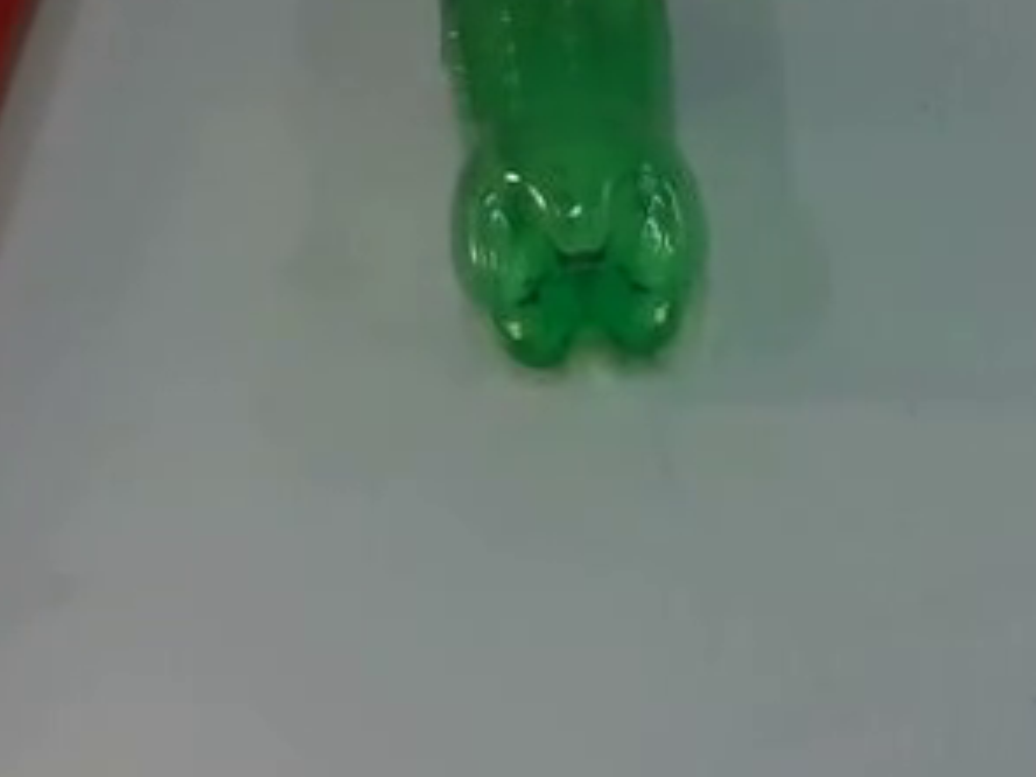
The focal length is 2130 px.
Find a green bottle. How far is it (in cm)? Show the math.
Pixel: (575, 197)
Opposite edges: (445, 45), (667, 22)
Size in the image = √((667 - 445)² + (45 - 22)²) = 223 px
True size ≈ 5.7 cm
Depth = focal length · true size / size in the image = 2130 · 5.7 / 223 = 54.4 cm
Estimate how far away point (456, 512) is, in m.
0.497
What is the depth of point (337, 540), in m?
0.493
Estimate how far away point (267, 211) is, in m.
0.566
